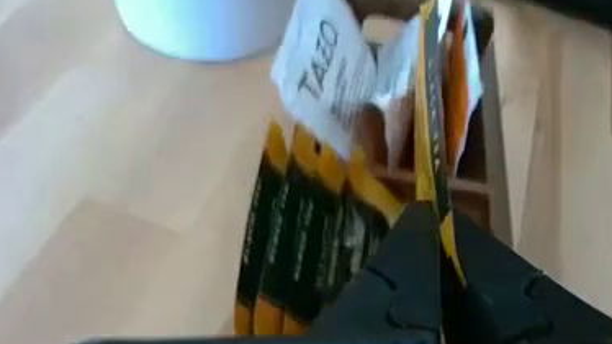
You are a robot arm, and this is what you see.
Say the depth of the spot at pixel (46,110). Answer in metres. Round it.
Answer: 0.25 m.
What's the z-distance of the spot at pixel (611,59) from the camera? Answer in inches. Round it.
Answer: 12 in.
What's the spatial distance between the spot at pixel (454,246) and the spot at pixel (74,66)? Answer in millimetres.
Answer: 230 mm.
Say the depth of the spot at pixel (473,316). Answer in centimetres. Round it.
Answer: 7 cm.
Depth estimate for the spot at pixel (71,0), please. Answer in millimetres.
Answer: 288 mm.
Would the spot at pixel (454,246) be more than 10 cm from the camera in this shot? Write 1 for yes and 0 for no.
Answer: 0
